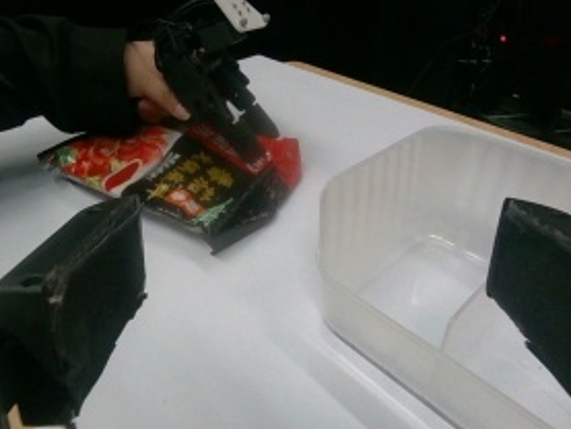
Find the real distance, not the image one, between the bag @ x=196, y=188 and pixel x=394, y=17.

157.7cm

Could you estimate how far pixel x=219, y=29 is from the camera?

36.7cm

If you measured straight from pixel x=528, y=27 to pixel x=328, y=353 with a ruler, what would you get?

225.7cm

